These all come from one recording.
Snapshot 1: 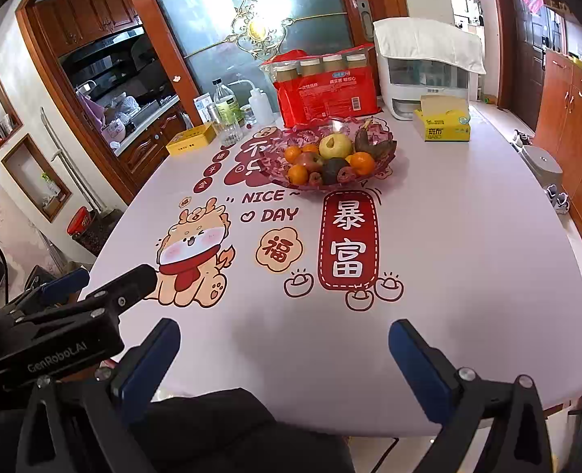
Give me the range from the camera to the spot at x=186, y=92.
788 mm
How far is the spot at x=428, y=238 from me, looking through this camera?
351 mm
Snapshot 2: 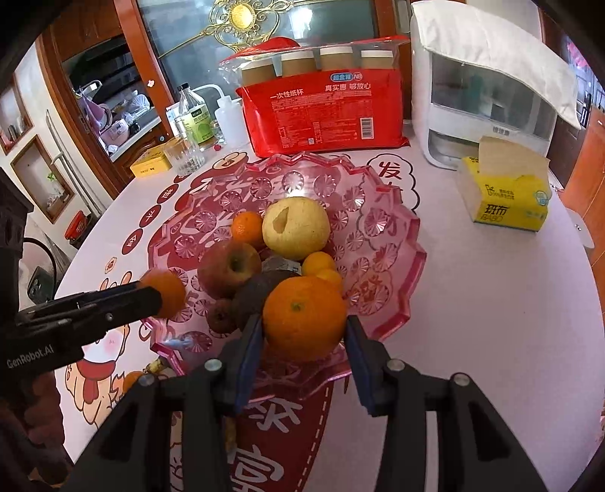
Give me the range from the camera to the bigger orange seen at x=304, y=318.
103 mm
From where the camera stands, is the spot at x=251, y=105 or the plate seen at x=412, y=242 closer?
the plate seen at x=412, y=242
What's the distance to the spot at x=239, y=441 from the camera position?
158 mm
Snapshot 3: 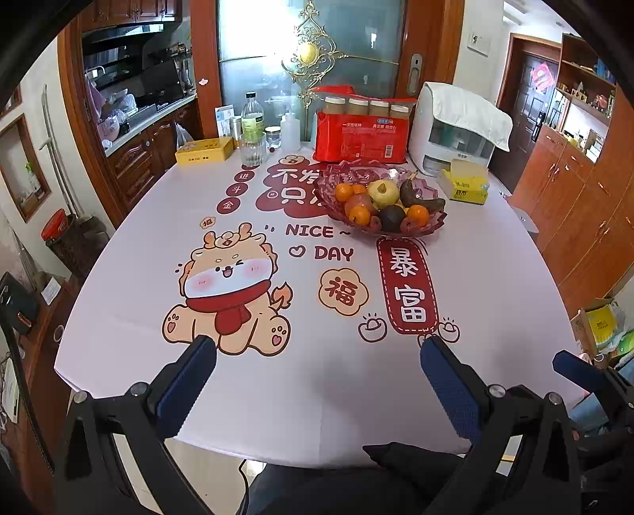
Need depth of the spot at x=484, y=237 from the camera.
495 mm
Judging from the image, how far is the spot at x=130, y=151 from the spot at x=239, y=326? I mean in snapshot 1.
1597 mm
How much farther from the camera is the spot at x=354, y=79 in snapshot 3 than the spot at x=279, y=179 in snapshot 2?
333 mm
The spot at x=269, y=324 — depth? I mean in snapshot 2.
109 mm
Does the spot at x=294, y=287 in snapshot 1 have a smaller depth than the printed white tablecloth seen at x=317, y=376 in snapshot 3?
no
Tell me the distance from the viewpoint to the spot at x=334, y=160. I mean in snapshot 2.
249 mm
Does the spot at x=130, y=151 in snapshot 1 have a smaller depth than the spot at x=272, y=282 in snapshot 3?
no
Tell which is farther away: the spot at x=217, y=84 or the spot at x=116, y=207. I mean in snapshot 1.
the spot at x=116, y=207
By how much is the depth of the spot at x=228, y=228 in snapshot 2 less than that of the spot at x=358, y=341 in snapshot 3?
53 mm
